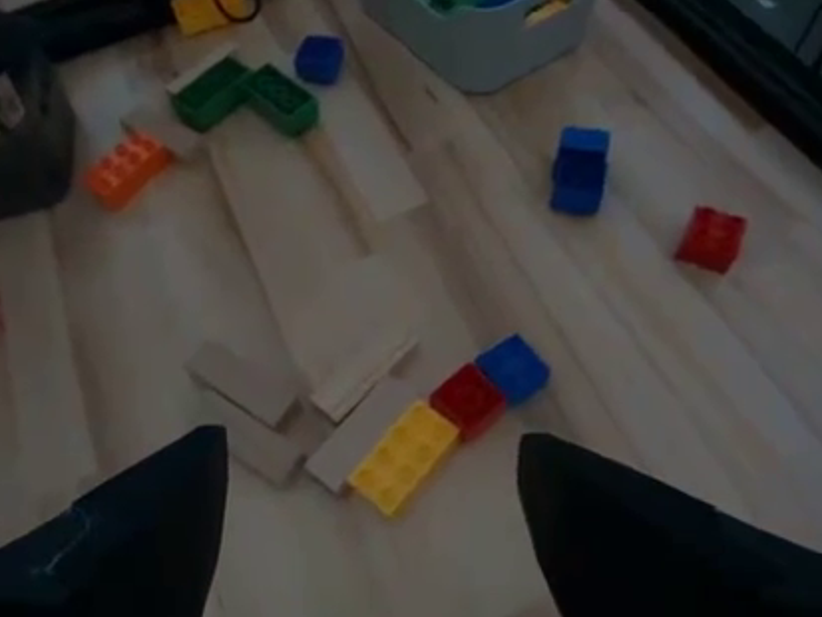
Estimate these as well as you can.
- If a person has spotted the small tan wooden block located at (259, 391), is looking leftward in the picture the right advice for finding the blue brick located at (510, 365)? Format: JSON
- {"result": "no"}
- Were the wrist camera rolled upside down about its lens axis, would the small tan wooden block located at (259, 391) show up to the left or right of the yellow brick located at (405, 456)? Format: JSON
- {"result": "right"}
